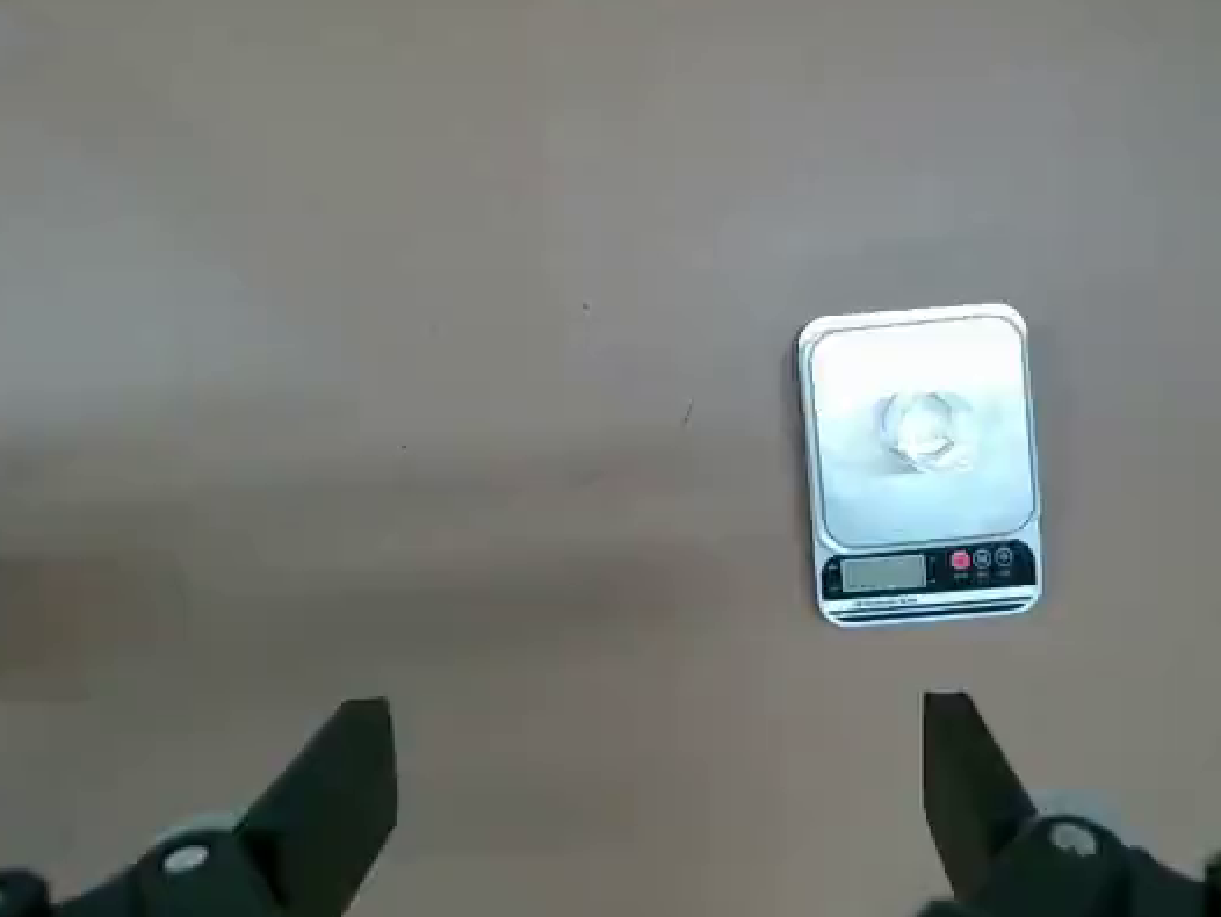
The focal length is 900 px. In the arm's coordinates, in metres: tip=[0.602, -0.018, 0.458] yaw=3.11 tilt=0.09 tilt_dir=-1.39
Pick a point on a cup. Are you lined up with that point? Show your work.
Cup: at (922, 425)
Going straight down, the gripper lands at: (718, 449)
Error right in the picture ≈ 0.130 m
Error up in the picture ≈ 0.017 m
Picture right, in the arm's axes = (cos(yaw), sin(yaw)) = (cos(3.11), sin(3.11)) = (-1.000, 0.032)
Picture up, in the arm's axes = (-sin(yaw), cos(yaw)) = (-0.032, -1.000)
Move = error right · picture right + error up · picture up = 0.130 · (-1.000, 0.032) + 0.017 · (-0.032, -1.000) = (-0.131, -0.013) m
New position = tip + move = (0.602, -0.018) + (-0.131, -0.013) = (0.471, -0.031) m
Length of the move = √((-0.131)² + (-0.013)²) = 0.132 m
Lined up (within 0.02 m)? 0.132 ≥ 0.02, so no
